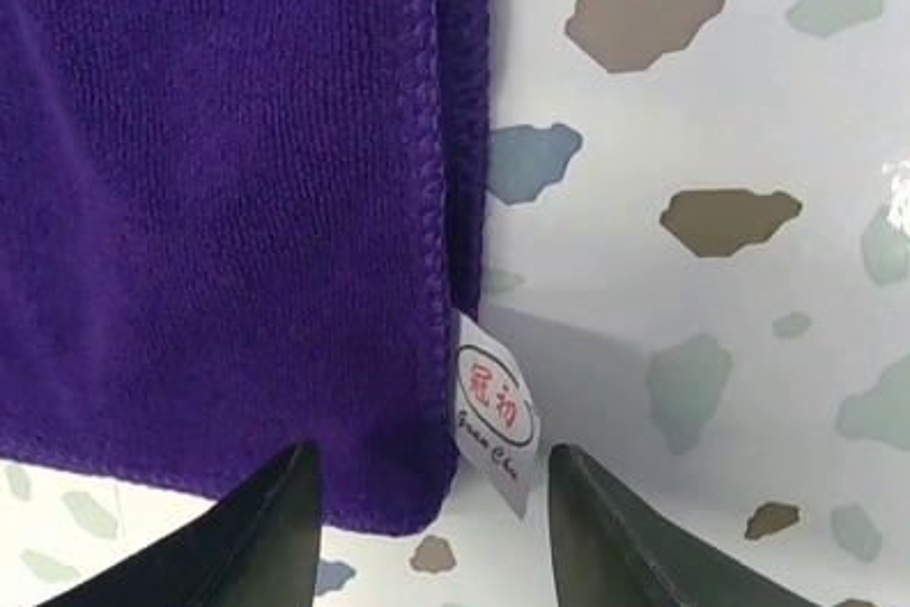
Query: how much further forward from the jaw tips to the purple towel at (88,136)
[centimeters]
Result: 5 centimeters.
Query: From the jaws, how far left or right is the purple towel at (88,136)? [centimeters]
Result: Left 6 centimeters.
